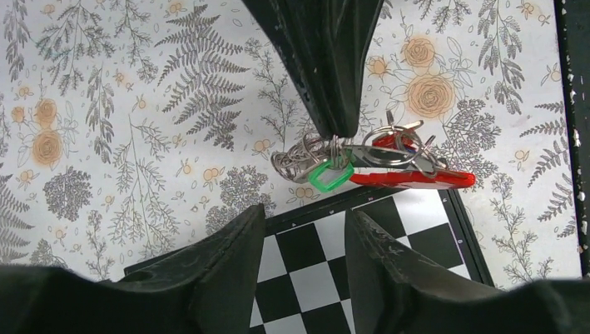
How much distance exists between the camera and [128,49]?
394 mm

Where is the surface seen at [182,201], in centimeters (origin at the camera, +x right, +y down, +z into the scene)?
(-11.3, 3.5, 36.5)

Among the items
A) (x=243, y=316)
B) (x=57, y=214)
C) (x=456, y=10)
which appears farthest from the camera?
(x=57, y=214)

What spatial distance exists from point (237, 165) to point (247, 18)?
148 mm

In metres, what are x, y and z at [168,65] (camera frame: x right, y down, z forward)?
(-0.133, -0.106, 0.381)

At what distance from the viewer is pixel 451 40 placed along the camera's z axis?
0.32 meters

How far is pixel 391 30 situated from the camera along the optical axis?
13.01 inches

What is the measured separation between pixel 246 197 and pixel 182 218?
71 mm

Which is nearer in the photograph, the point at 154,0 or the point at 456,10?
the point at 456,10

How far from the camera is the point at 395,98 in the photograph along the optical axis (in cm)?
32.5

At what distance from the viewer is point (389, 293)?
67 mm

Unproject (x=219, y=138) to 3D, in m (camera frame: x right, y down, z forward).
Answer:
(-0.075, -0.028, 0.362)

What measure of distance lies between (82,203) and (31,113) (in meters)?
0.13

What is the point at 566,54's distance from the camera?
29.4 centimetres

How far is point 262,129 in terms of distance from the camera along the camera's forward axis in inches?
13.85

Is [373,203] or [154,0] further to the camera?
[154,0]

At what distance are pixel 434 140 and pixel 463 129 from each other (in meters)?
0.03

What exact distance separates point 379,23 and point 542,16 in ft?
0.45

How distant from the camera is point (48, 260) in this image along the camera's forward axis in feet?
1.30

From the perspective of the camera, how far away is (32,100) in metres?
0.42

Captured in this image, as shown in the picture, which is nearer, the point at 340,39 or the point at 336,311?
the point at 340,39

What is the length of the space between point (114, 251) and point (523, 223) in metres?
0.39

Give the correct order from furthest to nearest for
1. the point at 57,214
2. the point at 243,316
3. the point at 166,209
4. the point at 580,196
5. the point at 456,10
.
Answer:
the point at 57,214, the point at 166,209, the point at 456,10, the point at 580,196, the point at 243,316
